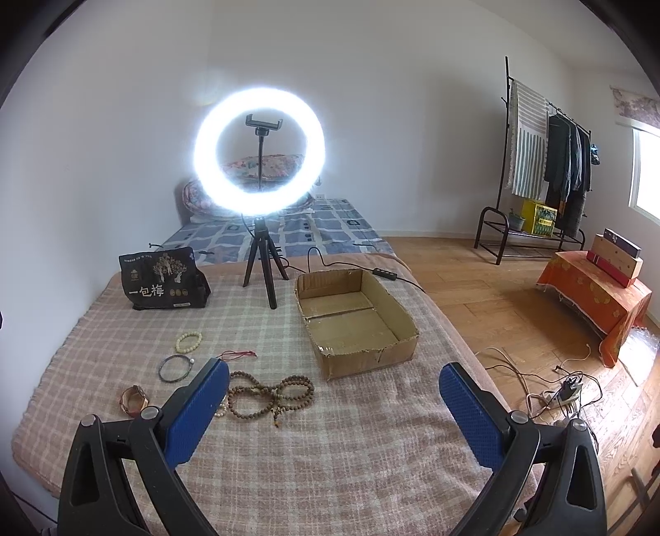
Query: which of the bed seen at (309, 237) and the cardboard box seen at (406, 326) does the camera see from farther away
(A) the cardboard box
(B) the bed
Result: B
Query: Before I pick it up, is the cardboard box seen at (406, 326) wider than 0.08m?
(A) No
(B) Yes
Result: B
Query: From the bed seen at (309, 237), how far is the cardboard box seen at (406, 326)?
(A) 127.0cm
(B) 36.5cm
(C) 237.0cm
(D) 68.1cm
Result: D
